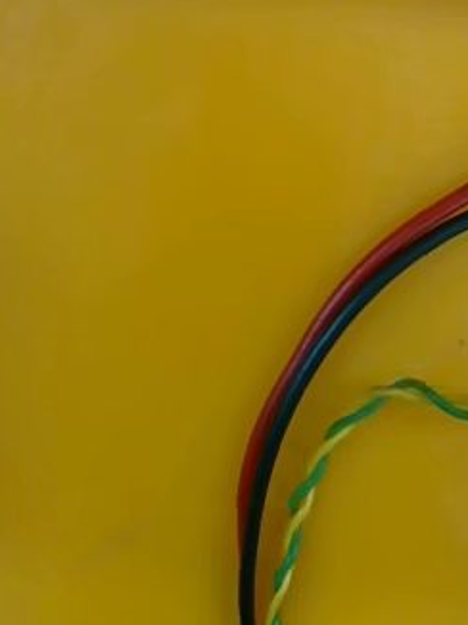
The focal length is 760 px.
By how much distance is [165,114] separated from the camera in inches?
3.20

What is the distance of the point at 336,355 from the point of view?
0.09 meters

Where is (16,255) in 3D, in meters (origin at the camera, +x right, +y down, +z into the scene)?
(-0.024, -0.006, 0.084)

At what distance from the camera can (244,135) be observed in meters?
0.08

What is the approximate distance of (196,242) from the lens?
0.276ft

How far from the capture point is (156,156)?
0.08 meters

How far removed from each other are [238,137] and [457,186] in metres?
0.02

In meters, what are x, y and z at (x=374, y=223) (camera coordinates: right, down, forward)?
(0.015, -0.010, 0.083)

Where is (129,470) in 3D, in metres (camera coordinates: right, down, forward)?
(-0.012, 0.019, 0.089)

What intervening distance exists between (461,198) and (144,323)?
3.7cm

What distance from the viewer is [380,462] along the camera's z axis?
0.09 meters

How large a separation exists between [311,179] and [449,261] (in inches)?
0.70

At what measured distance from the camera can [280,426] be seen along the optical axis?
3.40 inches

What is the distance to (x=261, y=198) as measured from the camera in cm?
8.3

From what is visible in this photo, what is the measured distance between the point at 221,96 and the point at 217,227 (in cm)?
1.3

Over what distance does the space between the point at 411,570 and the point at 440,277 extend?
3.6cm

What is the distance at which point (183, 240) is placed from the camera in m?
0.08

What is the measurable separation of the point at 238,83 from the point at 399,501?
0.167 feet
